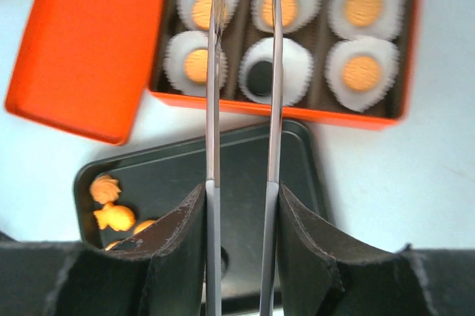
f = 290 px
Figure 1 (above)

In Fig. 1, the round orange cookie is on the right.
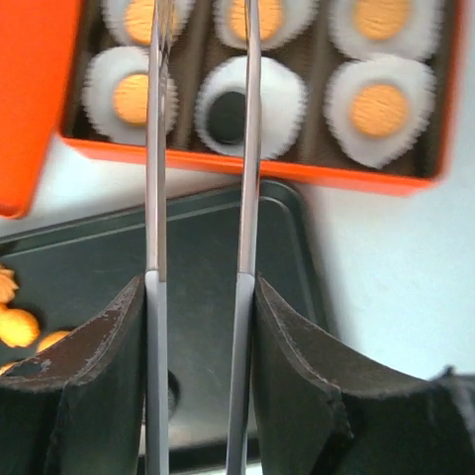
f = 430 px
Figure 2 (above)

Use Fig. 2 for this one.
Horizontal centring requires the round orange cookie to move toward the left.
